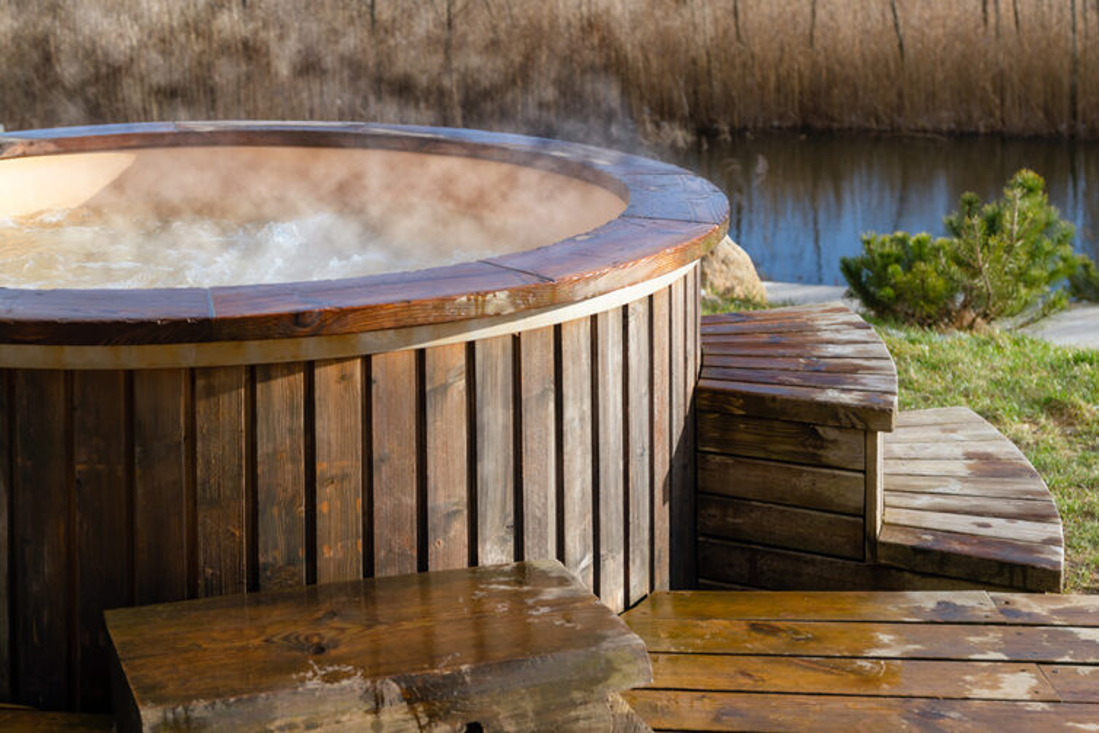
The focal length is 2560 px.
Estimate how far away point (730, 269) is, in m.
9.536
